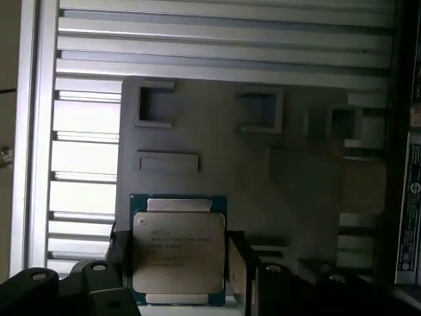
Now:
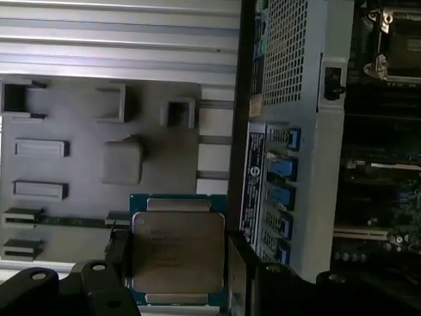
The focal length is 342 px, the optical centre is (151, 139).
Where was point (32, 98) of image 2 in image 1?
[155, 104]
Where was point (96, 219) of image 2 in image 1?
hidden
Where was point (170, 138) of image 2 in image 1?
[315, 150]
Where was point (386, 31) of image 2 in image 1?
out of view
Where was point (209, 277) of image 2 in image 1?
moved
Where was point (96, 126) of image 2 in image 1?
[231, 136]
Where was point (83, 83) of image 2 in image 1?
[216, 88]
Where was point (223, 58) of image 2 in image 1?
[371, 61]
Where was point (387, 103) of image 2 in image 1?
out of view
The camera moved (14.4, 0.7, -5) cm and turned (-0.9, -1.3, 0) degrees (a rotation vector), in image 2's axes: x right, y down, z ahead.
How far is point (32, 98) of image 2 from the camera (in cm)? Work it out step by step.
Match in image 1: (155, 104)
Lens distortion: small
With the camera's turn undone = (155, 104) rotated by (0.9, 1.3, 0) degrees = (163, 99)
Shift in x = 163 - 32 = 131 px
Pixels from centre = 163 - 151 = 12 px
Depth = (focal length * move right - pixels from centre * move ahead) / shift = (342 * 14.4 - 12 * (-5)) / 131 = (4924.8 - (-60)) / 131 = 4984.8 / 131 = 38.1 cm
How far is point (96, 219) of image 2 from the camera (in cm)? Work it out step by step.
Match in image 1: hidden, so can't triangulate
Estimated depth ≈ 37.8 cm
